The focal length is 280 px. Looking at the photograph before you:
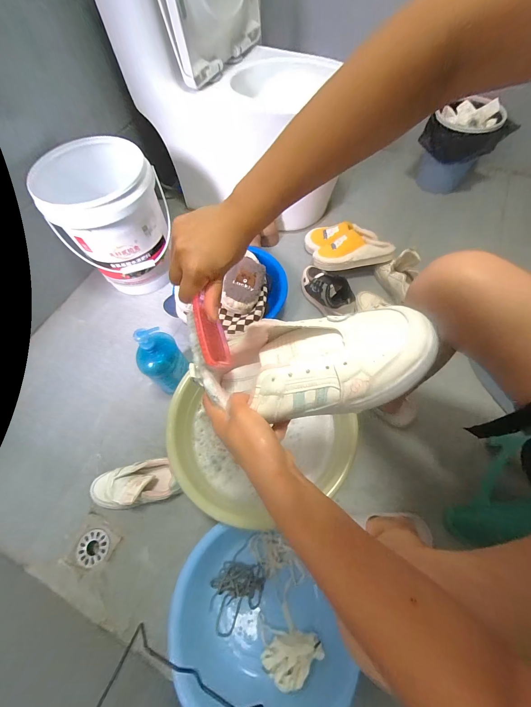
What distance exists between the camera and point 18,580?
587 millimetres

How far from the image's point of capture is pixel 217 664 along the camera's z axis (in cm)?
52.8

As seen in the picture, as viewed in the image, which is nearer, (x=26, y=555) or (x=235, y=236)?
(x=235, y=236)

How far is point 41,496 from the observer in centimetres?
67.3

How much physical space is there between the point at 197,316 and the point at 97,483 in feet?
1.976

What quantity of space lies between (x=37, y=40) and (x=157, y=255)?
1.905 feet

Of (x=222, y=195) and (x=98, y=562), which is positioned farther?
(x=222, y=195)

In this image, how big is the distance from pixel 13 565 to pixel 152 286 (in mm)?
796

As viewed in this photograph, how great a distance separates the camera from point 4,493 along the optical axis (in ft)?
2.145

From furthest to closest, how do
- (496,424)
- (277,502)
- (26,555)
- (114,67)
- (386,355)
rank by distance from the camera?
(114,67) → (26,555) → (496,424) → (386,355) → (277,502)

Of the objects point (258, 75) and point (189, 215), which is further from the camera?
point (258, 75)

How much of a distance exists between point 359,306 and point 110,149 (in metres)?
0.837

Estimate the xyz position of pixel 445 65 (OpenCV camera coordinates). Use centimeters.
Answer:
(12.6, -20.2, 19.6)

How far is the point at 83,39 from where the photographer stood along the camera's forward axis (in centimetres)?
72.3

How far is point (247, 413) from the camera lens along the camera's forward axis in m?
0.271

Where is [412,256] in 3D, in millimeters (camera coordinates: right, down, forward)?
(430, -284, 819)

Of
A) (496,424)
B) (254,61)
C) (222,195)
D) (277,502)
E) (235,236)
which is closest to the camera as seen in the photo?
(277,502)

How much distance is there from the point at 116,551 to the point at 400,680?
2.214 ft

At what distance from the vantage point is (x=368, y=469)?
688mm

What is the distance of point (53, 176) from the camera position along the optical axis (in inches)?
31.34

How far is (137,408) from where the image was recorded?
785 millimetres

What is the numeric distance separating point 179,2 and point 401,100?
809mm

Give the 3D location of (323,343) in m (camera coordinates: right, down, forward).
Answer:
(0.060, -0.010, 0.287)
